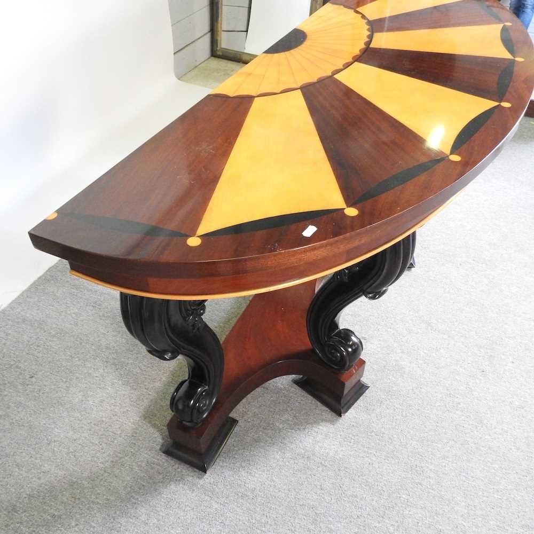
The shaped base platform sits 7.1 feet from the camera.
In camera coordinates, the fan-shaped central medallion has a depth of 7.1 feet.
The dark triangular inlay near x=445, y=69 has a depth from the camera of 6.8 feet.
The camera sees the table support column near x=331, y=310 at a depth of 6.8 feet.
The distance of the table support column near x=331, y=310 from the dark triangular inlay near x=445, y=69 is about 2.1 feet.
Seen from the camera, the pale yellow wood segment near x=417, y=102 lies at a depth of 6.4 feet.
The range from the camera to the spot at x=103, y=68 is 9.3 feet.
